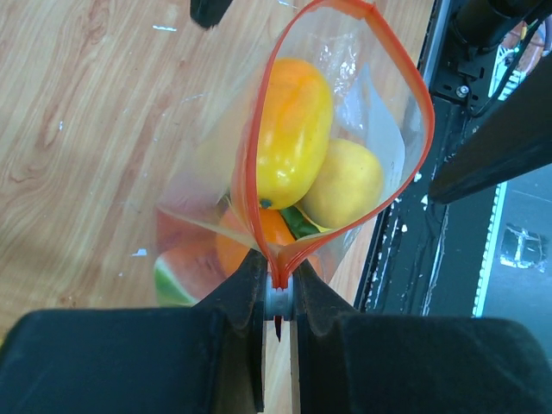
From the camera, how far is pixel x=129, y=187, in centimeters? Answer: 34.7
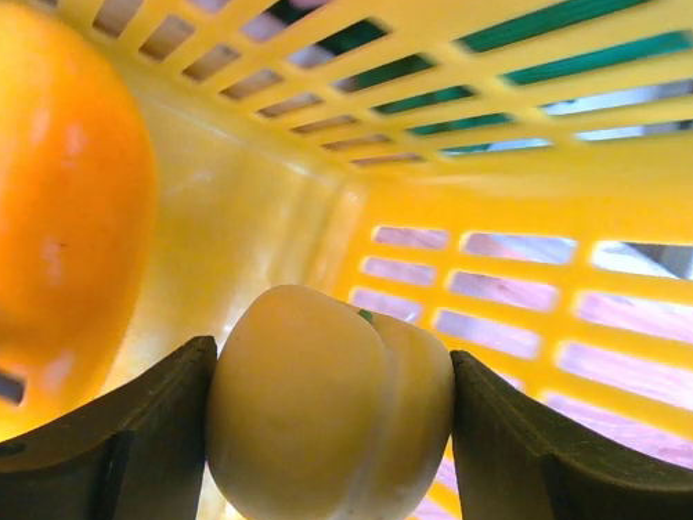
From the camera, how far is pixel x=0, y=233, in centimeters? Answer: 12.6
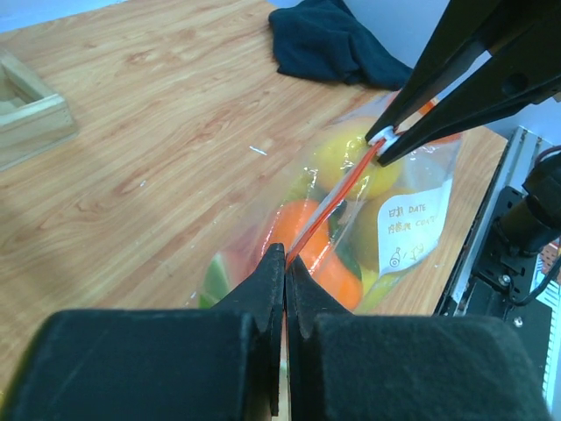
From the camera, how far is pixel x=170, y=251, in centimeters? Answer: 35.7
